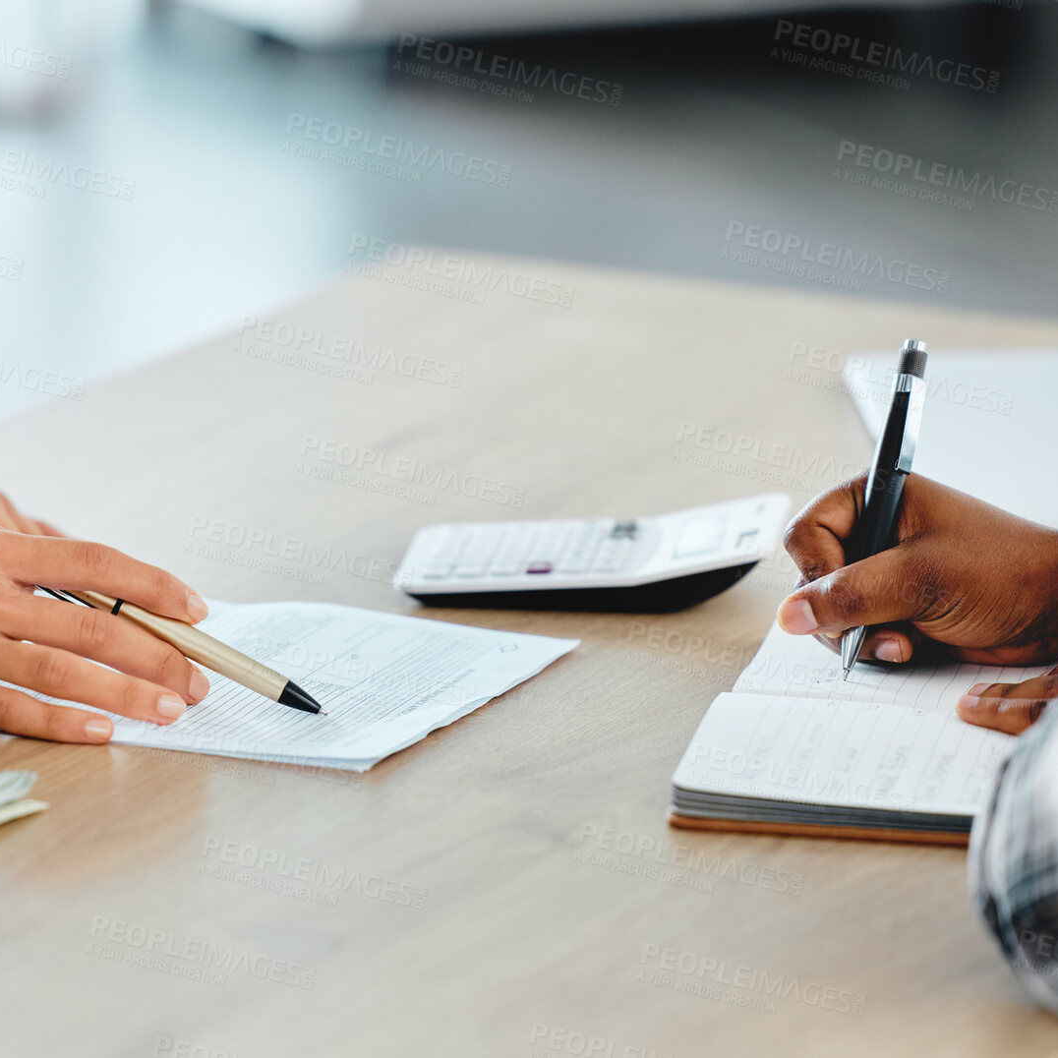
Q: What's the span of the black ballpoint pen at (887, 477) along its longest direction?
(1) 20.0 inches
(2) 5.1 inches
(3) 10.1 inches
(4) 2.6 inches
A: (2) 5.1 inches
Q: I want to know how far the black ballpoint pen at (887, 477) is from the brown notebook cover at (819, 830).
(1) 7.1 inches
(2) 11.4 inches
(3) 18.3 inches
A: (1) 7.1 inches
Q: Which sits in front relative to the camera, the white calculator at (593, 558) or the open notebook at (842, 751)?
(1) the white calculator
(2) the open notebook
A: (2) the open notebook
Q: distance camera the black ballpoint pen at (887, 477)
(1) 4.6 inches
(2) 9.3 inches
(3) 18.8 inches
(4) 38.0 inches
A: (4) 38.0 inches
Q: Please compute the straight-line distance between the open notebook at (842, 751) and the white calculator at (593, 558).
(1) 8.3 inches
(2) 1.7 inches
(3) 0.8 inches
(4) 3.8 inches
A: (1) 8.3 inches
